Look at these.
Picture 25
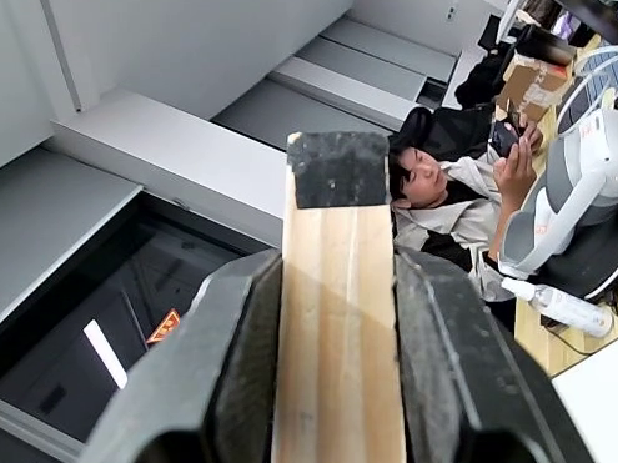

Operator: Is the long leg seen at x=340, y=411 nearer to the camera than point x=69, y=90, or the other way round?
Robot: the long leg seen at x=340, y=411
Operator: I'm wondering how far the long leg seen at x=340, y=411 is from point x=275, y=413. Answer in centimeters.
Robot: 1.3cm
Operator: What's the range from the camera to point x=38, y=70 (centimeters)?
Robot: 166.7cm
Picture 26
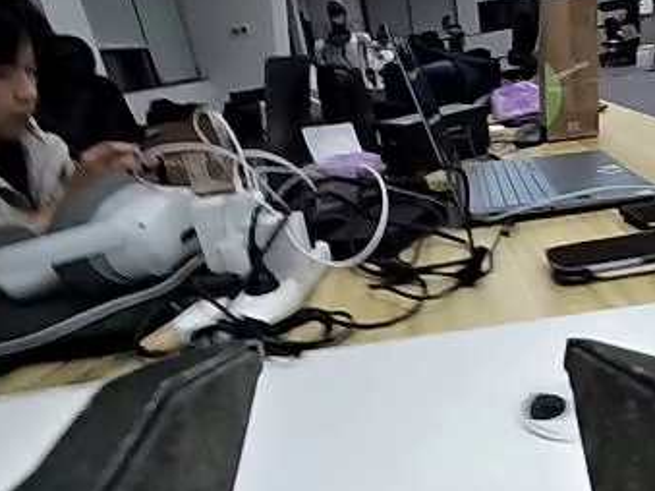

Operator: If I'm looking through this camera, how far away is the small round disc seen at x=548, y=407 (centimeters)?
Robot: 33.3cm
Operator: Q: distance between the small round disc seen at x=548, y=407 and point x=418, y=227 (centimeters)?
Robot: 41.8cm
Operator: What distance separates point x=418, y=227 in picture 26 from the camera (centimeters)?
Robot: 73.3cm
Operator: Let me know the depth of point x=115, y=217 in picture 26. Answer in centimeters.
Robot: 66.0cm
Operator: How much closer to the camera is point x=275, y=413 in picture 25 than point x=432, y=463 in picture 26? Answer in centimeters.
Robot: 23.3cm
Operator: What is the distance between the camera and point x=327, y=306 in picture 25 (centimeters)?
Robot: 8.6cm
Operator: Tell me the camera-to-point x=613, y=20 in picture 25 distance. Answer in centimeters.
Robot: 69.9cm
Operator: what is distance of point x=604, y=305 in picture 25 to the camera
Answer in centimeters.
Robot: 49.3cm
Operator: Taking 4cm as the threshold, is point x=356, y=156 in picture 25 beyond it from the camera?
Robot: yep
